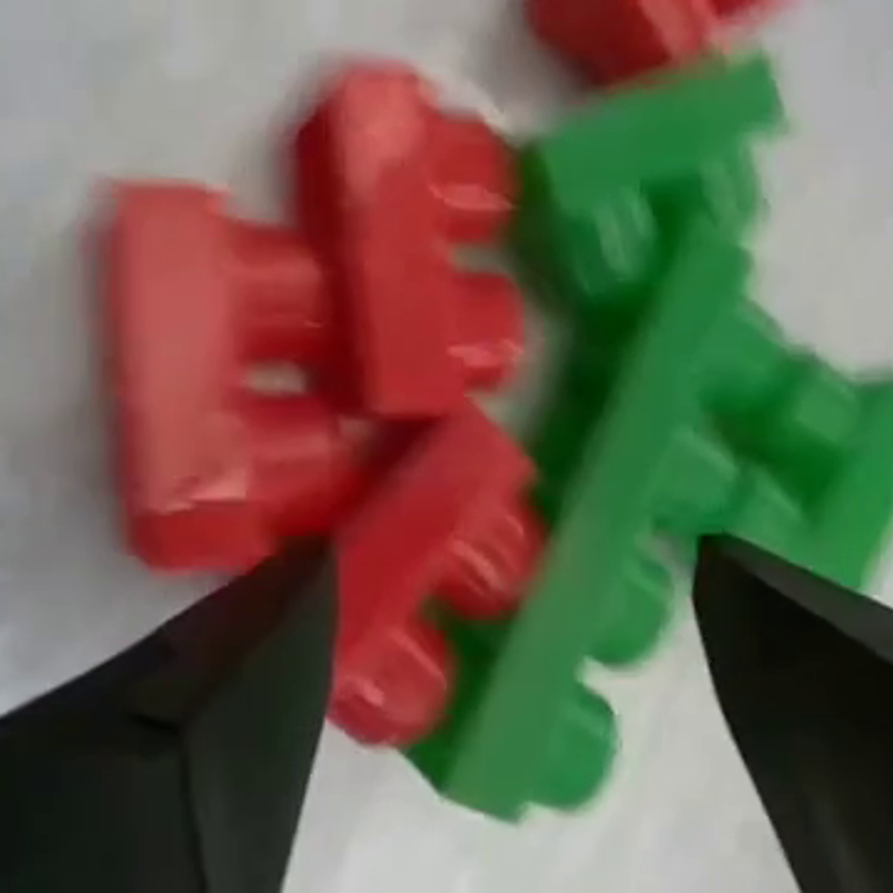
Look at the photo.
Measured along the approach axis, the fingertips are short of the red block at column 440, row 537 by 3.4 cm.
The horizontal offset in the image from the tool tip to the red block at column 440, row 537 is 1.1 cm left.
